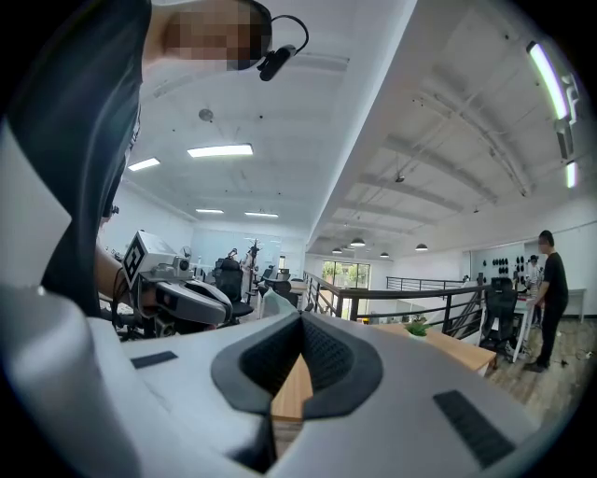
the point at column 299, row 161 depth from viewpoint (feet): 11
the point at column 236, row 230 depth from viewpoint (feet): 19
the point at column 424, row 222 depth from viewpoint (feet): 16
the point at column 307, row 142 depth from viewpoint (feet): 9
